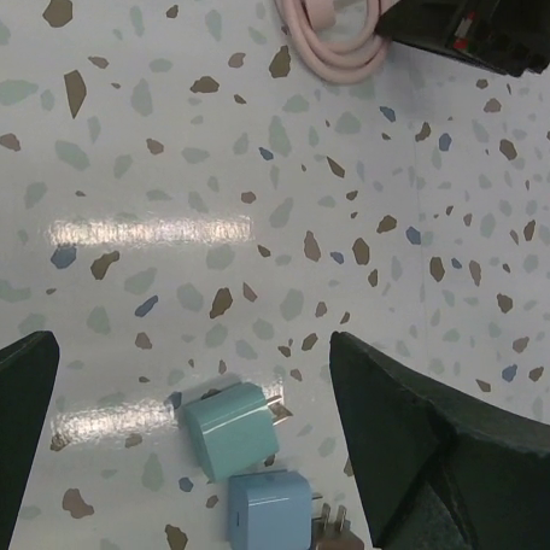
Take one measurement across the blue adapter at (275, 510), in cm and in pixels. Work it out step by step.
Physical size ≈ 4.9 cm
Endpoints: (228, 510), (312, 510)
Size in pixels = 312 − 228 = 84 px
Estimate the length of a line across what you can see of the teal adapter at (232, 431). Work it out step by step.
Physical size ≈ 4.2 cm
Endpoints: (216, 395), (249, 466)
Size in pixels = √((249 − 216)² + (466 − 395)²) = 78 px
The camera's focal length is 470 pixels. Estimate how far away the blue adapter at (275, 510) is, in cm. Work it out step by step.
Depth = focal length × physical size ÷ size in pixels = 470 × 4.9 ÷ 84 = 27.4 cm
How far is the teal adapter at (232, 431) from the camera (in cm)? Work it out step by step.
Depth = focal length × physical size ÷ size in pixels = 470 × 4.2 ÷ 78 = 25.3 cm
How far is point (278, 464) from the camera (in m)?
0.296
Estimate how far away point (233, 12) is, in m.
0.299
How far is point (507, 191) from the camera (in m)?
0.385
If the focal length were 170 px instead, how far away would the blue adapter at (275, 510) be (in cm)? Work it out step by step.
Depth = focal length × physical size ÷ size in pixels = 170 × 4.9 ÷ 84 = 9.9 cm
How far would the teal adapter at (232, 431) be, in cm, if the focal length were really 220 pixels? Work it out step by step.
Depth = focal length × physical size ÷ size in pixels = 220 × 4.2 ÷ 78 = 11.8 cm
